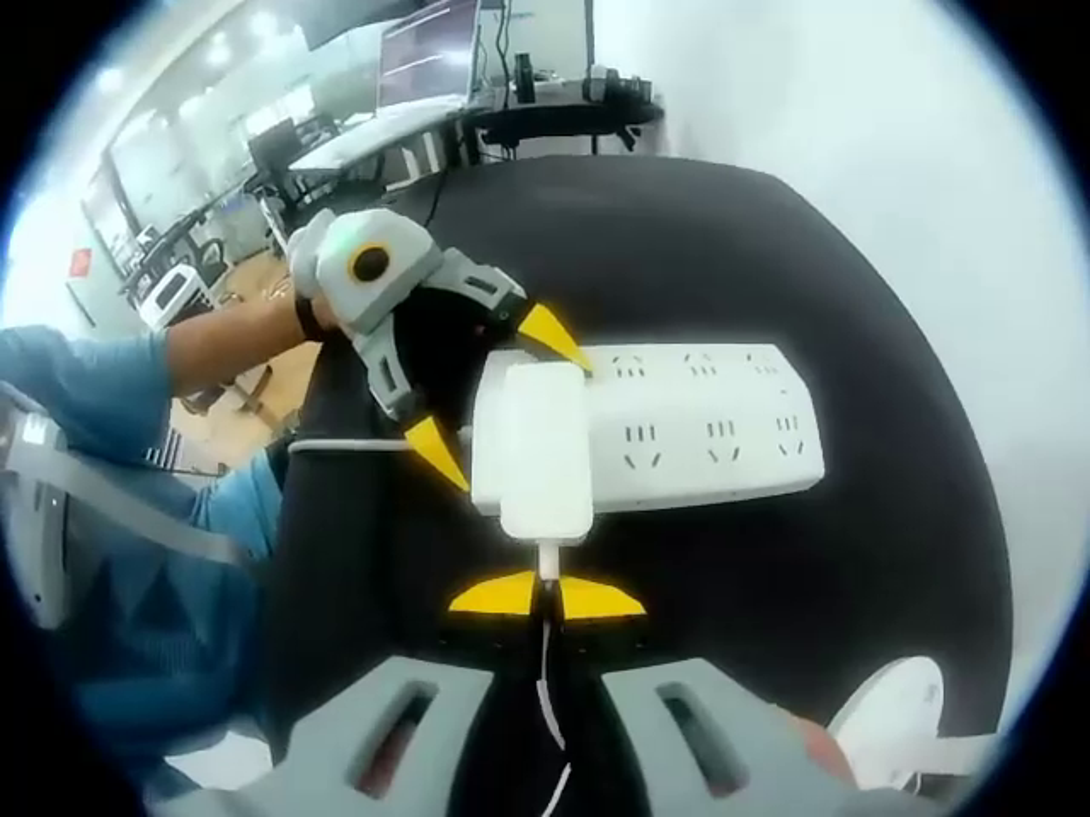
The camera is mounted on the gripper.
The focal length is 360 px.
In a camera coordinate system whose z axis points into the scene, would the power strip sit at a lower z than the plug?
Answer: no
When the wrist drifts right in the image from above the plug, is it going away from or toward the power strip?
Answer: toward
If an ultrasonic sensor beside the lens pinged both, which echo would return first: the power strip or the plug?
Answer: the plug
Would it be wrong to deny that the power strip is to the right of the plug, from the camera's perspective?
Answer: yes
